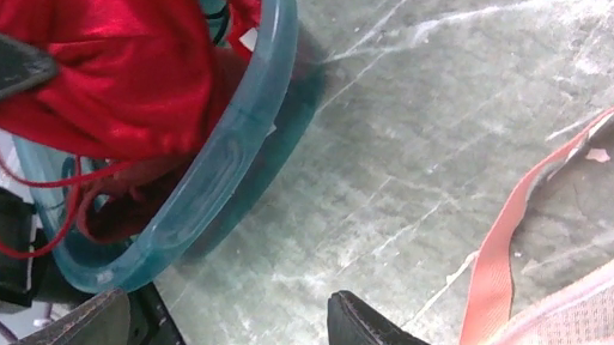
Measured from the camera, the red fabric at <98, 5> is 0.284 meters away.
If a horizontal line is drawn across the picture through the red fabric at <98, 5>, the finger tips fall below it.
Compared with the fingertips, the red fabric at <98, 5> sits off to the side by 0.077 meters left.
